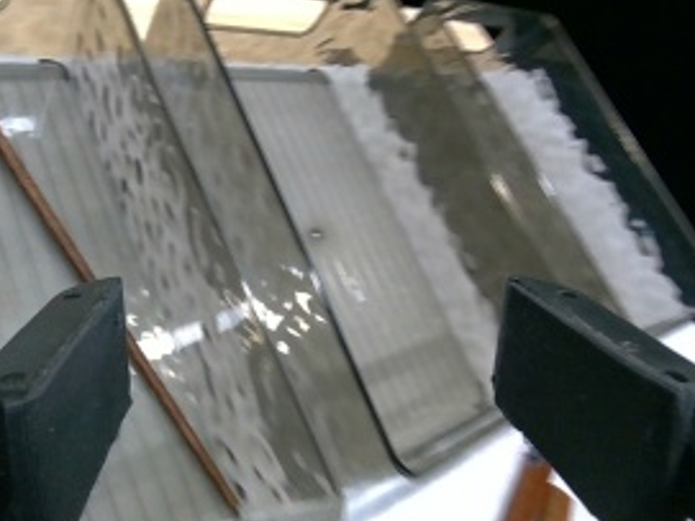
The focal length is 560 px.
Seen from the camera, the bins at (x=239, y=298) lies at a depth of 199 mm.
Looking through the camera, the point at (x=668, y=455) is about 74 mm away.
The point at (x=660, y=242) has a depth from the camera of 450 mm.
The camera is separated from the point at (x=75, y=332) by 74 mm.
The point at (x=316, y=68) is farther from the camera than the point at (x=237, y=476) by 177 mm.
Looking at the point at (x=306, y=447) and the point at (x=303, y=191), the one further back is the point at (x=303, y=191).
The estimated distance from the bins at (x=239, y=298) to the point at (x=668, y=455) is 148 mm.
